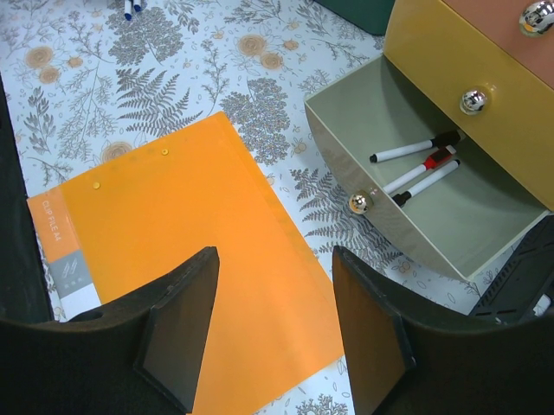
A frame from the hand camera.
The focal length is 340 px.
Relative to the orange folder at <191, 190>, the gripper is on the right.
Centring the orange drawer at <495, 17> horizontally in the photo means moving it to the left.
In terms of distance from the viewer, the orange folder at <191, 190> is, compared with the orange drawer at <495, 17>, farther.
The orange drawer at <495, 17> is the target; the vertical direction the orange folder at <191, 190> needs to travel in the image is up.
